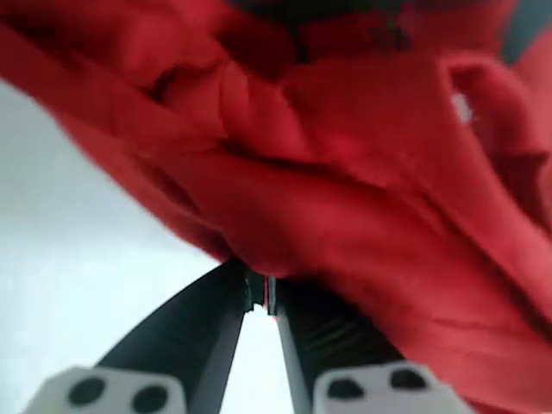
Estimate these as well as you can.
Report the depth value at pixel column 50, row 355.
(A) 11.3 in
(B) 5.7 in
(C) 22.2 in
B
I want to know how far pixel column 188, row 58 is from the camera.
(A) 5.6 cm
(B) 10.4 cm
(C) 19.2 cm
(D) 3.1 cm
B
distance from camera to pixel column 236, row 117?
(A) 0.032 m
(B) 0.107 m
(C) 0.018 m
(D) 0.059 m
B
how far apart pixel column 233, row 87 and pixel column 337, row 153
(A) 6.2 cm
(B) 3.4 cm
B
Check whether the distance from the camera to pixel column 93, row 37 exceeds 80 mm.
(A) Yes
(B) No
A
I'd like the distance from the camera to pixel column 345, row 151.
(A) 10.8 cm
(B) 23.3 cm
A
